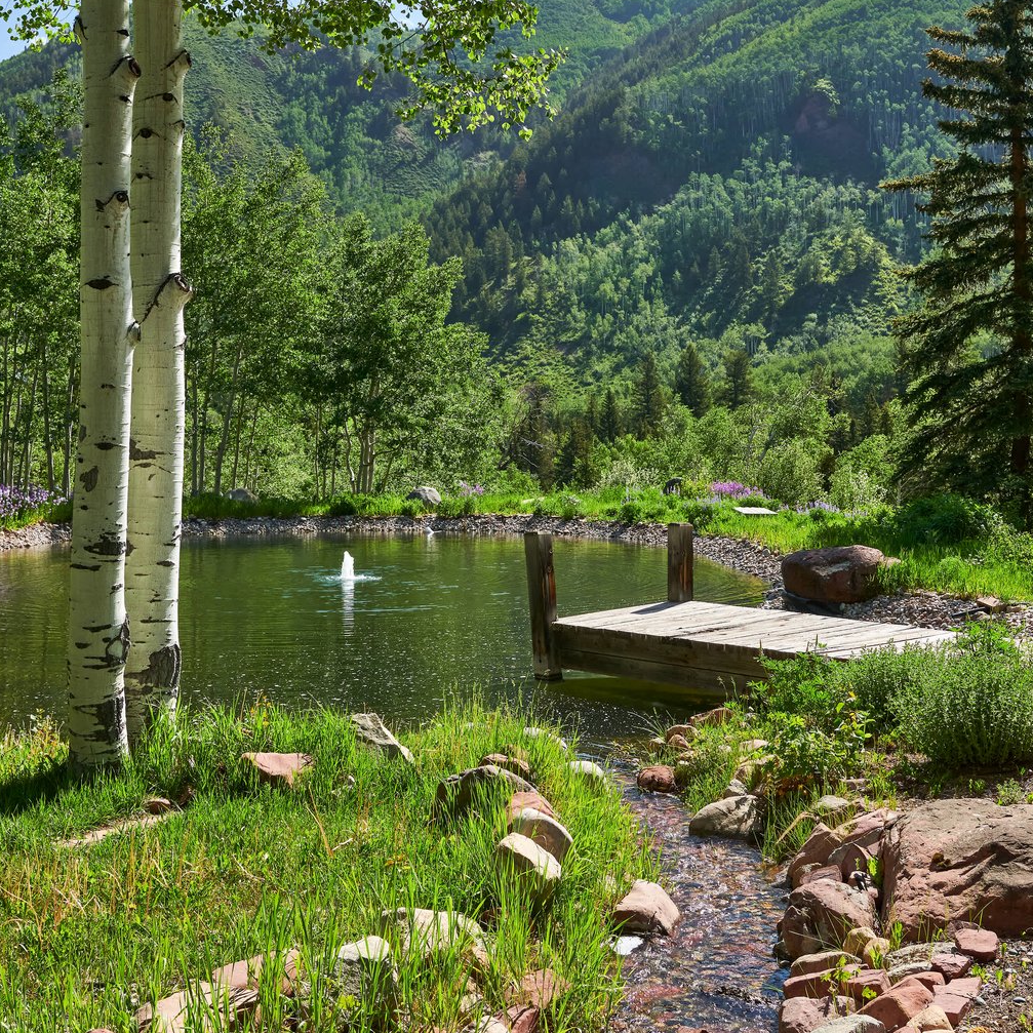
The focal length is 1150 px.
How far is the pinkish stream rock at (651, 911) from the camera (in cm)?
543.0
